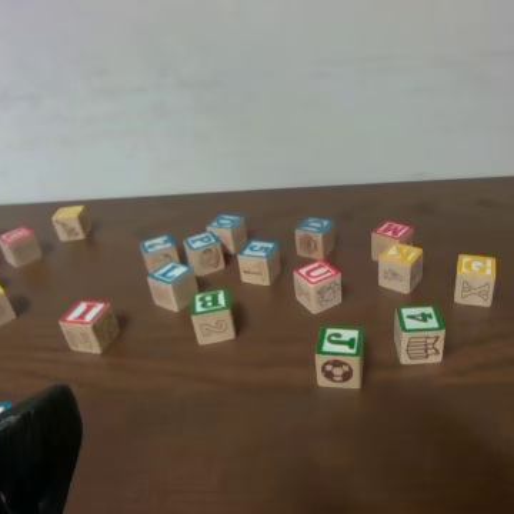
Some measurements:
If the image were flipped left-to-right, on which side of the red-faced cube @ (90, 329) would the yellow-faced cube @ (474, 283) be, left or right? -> left
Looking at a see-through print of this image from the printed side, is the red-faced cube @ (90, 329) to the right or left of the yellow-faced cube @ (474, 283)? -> left
